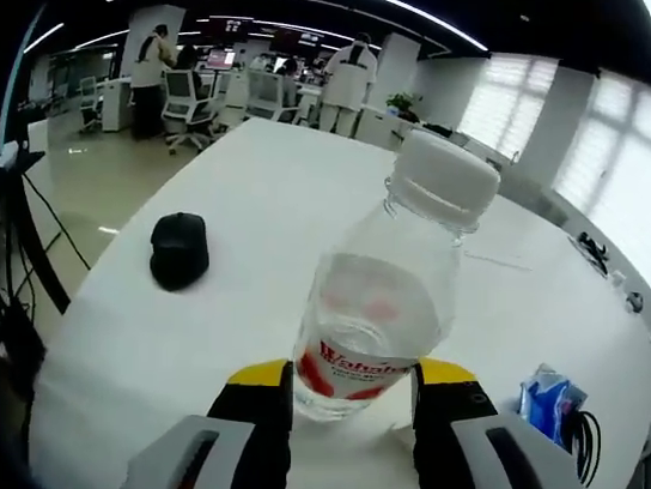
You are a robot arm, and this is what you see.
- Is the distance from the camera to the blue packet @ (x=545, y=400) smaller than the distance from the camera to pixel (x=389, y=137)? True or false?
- True.
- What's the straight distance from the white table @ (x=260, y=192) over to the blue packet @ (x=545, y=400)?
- About 0.461 m.
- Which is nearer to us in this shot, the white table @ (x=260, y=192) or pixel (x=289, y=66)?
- the white table @ (x=260, y=192)
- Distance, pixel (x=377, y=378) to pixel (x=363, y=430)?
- 0.100 m or so.
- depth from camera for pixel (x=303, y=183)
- Its depth is about 0.439 m.
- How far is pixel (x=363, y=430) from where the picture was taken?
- Roughly 0.145 m from the viewpoint.
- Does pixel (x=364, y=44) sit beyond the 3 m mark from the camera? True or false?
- False.
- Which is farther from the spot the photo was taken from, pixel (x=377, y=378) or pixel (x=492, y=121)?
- The farther one is pixel (x=492, y=121).
